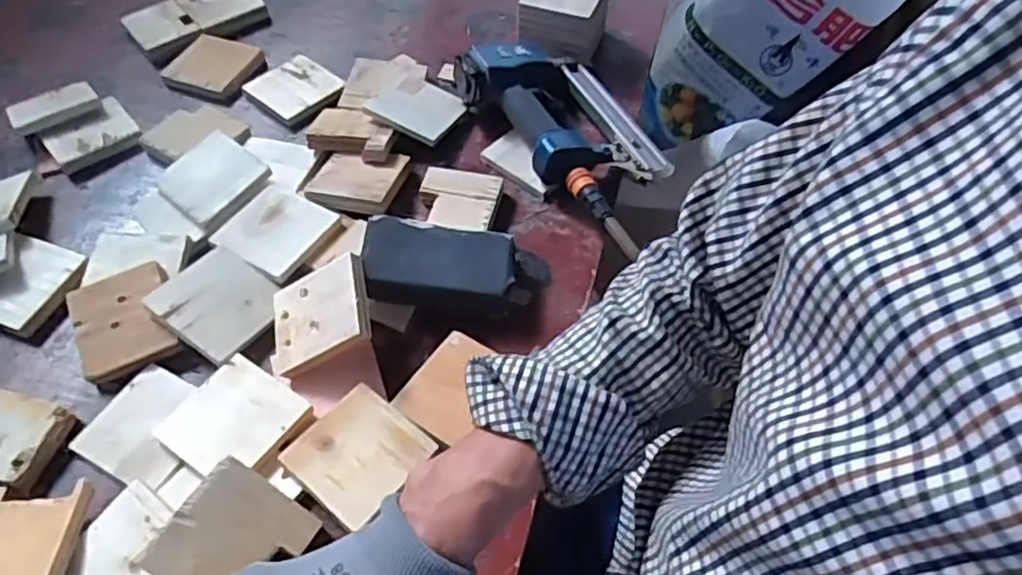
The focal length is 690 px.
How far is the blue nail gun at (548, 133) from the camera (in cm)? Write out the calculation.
Edge pixels: (457, 57), (672, 172)
Physical size ≈ 26.5 cm
Size in pixels = √((672 − 457)² + (172 − 57)²) = 244 px
Depth = focal length × physical size ÷ size in pixels = 690 × 26.5 ÷ 244 = 74.9 cm
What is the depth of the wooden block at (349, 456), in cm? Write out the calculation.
Edge pixels: (399, 411), (314, 498)
Physical size ≈ 9.5 cm
Size in pixels = √((399 − 314)² + (498 − 411)²) = 122 px
Depth = focal length × physical size ÷ size in pixels = 690 × 9.5 ÷ 122 = 53.7 cm
